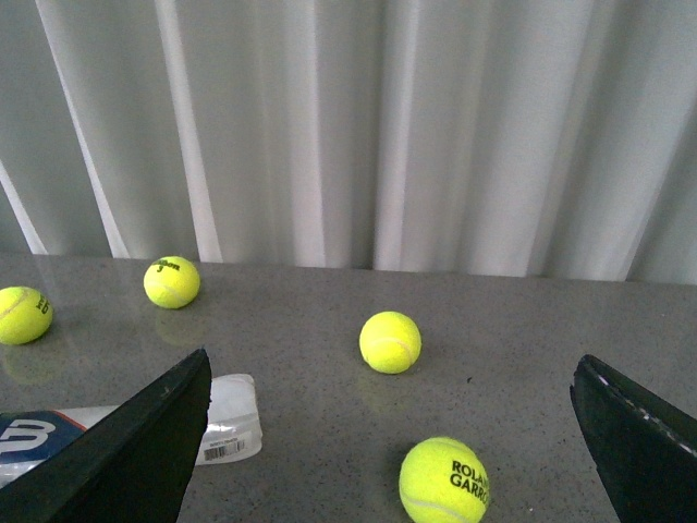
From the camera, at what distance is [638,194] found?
60.4 cm

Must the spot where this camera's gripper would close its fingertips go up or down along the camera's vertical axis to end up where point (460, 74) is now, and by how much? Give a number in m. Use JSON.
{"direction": "up", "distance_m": 0.264}

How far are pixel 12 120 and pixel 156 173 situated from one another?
0.625 feet

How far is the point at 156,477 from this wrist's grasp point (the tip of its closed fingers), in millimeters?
51

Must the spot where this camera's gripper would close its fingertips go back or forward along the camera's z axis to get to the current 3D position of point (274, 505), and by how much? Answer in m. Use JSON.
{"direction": "forward", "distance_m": 0.252}

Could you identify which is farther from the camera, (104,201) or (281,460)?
(104,201)

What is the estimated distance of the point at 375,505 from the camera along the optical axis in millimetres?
354

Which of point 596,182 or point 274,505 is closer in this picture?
point 274,505

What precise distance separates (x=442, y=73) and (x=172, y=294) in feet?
1.440

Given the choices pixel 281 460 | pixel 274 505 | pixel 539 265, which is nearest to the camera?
pixel 274 505

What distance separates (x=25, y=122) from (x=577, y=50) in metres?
0.726

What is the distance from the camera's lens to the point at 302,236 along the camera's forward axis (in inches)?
26.58

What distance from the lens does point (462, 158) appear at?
0.611 metres

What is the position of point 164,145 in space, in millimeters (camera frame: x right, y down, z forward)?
(-267, -176, 627)

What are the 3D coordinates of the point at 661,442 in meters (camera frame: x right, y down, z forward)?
(0.053, 0.030, 0.073)

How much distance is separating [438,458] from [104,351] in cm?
40.5

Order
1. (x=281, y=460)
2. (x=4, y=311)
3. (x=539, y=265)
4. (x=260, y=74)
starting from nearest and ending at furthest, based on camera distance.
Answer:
(x=281, y=460), (x=4, y=311), (x=260, y=74), (x=539, y=265)

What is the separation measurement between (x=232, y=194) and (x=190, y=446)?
584mm

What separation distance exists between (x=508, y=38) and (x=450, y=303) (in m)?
0.344

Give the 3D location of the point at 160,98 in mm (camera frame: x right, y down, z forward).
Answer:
(-255, -228, 584)

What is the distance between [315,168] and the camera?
59.5 centimetres

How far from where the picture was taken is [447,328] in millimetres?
561

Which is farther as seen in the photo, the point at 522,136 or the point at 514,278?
the point at 514,278

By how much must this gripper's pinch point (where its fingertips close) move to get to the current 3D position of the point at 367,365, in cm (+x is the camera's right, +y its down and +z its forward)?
(1.3, 9.1, 39.6)

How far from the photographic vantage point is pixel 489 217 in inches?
25.43

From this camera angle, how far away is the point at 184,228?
2.310 ft

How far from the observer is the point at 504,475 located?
0.379 meters
